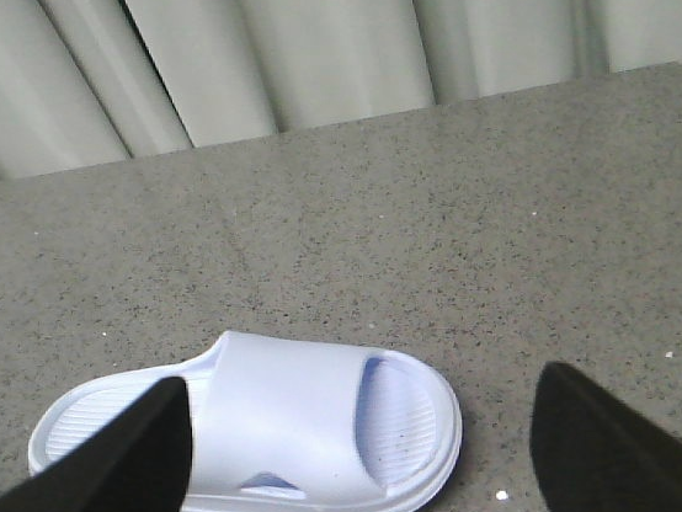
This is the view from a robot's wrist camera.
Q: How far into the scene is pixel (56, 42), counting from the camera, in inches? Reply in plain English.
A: From where the picture was taken, pixel (56, 42) is about 24.1 in away.
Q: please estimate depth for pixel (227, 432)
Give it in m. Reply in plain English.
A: The camera sees pixel (227, 432) at a depth of 0.284 m.
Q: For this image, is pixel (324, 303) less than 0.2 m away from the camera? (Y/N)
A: N
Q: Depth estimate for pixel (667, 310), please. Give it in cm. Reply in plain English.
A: From the lens, pixel (667, 310) is about 33.9 cm away.
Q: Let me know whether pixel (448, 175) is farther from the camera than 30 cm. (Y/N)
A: Y
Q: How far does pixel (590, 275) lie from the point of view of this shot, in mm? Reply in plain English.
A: The z-distance from the camera to pixel (590, 275) is 374 mm.
